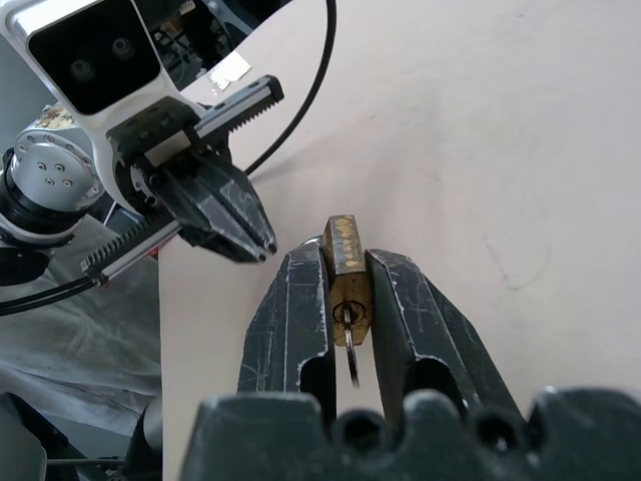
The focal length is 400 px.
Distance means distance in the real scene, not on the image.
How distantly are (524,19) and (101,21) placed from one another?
0.946 ft

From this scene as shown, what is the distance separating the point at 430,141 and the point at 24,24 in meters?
0.212

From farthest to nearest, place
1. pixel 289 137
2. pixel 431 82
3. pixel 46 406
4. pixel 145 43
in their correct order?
1. pixel 46 406
2. pixel 289 137
3. pixel 431 82
4. pixel 145 43

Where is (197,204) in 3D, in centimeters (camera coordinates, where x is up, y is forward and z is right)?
(1.2, 14.0, -4.1)

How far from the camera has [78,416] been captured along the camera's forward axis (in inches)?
26.06

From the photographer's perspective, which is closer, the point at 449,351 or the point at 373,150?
the point at 449,351

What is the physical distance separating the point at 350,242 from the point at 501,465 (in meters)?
0.056

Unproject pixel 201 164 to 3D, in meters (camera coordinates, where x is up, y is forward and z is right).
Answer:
(0.030, 0.160, -0.045)

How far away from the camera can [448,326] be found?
0.068 metres

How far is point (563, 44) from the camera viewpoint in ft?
0.837

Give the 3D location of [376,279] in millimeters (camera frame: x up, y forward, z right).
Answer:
(-9, 86, 13)

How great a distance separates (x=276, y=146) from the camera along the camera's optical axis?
341mm

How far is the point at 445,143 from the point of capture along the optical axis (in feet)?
0.815

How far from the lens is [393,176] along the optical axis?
25.5 cm

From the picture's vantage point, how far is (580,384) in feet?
0.466

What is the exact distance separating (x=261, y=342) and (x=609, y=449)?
46 mm

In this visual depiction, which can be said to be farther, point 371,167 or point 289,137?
point 289,137

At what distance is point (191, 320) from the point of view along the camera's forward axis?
28.1cm

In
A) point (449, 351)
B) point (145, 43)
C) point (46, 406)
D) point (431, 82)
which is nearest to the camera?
point (449, 351)

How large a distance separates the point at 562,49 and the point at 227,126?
222 millimetres

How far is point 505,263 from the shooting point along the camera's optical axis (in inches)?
7.18

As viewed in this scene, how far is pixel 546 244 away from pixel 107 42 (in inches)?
7.80

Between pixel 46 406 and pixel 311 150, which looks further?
pixel 46 406
